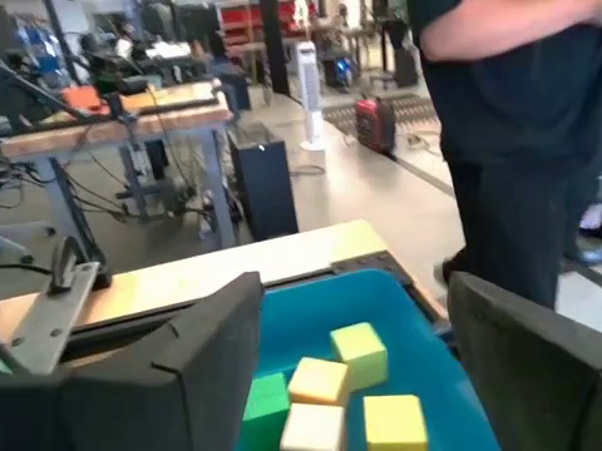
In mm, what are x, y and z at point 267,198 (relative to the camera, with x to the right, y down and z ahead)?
(-167, -137, 2071)

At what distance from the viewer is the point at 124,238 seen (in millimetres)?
2150

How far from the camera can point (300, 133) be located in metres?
3.938

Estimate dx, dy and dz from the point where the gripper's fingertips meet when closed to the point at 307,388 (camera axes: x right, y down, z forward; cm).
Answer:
(-0.9, 7.9, 13.4)

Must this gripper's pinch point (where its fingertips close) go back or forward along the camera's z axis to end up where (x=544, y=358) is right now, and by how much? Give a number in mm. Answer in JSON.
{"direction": "back", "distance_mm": 41}

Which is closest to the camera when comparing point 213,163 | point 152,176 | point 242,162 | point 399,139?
point 213,163

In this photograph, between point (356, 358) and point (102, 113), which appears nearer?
point (356, 358)

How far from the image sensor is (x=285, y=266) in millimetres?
441

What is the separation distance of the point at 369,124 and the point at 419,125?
573 mm

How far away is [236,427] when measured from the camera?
3.55 inches

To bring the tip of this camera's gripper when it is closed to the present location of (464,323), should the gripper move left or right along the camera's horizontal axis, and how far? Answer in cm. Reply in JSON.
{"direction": "right", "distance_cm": 2.5}

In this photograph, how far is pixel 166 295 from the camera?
0.424 m

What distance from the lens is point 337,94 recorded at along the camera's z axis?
494.0 centimetres

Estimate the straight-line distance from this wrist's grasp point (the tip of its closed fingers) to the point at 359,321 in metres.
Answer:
0.193

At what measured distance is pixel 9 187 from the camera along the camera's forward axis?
154.5 cm

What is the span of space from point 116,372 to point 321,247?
41.2 centimetres

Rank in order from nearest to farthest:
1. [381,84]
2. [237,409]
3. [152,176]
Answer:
[237,409], [152,176], [381,84]

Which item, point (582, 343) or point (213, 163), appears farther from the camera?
point (213, 163)

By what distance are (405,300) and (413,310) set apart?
0.041ft

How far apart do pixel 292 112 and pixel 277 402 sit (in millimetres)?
4687

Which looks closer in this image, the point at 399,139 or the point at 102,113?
the point at 102,113

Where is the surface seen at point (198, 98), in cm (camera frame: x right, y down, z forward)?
(-43.0, -53.8, 172.6)

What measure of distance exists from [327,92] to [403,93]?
1052 mm

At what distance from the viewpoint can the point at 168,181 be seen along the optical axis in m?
2.692

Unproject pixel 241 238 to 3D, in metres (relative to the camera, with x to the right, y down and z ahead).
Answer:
(-0.317, 0.070, 2.196)

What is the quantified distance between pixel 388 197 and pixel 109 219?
66.36 inches

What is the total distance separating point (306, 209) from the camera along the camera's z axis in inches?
101.23
